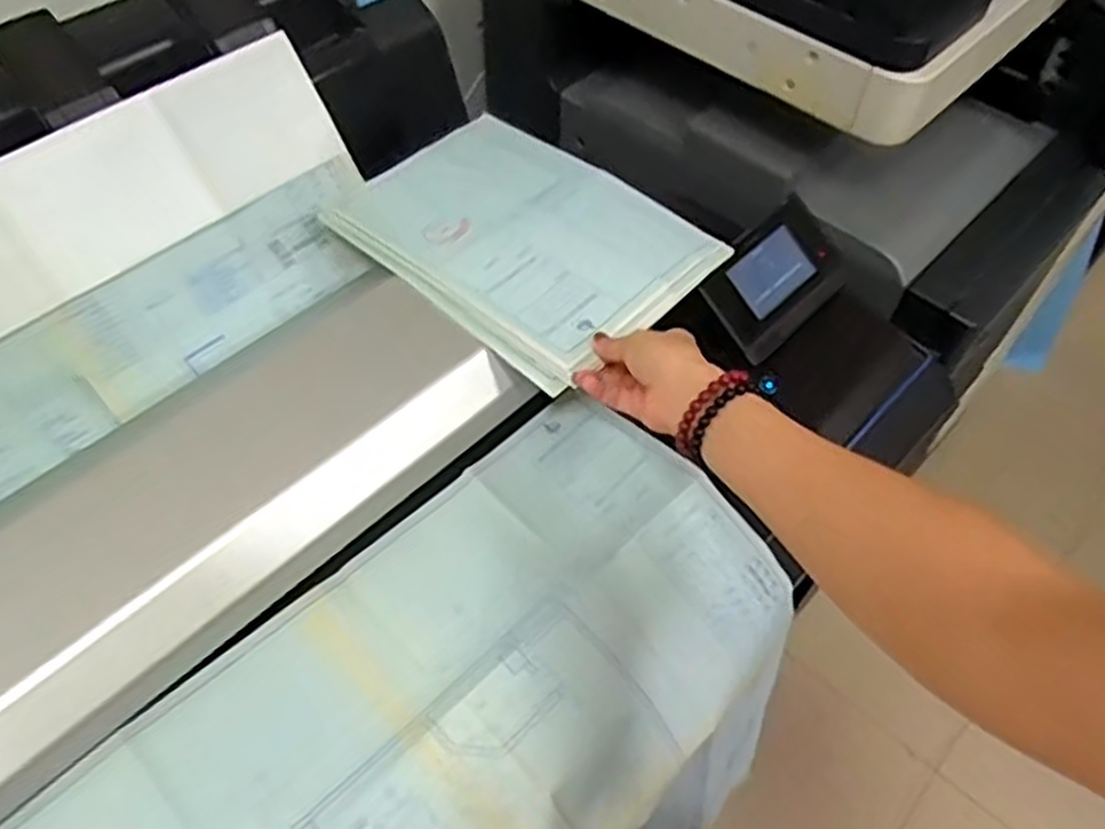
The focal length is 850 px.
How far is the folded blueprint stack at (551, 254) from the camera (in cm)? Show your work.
Edges: (321, 214), (732, 254)
True size ~ 36.5 cm
Apparent size = sqrt((732 - 321)**2 + (254 - 214)**2) = 413 px
Depth = focal length * true size / apparent size = 850 * 36.5 / 413 = 75.1 cm
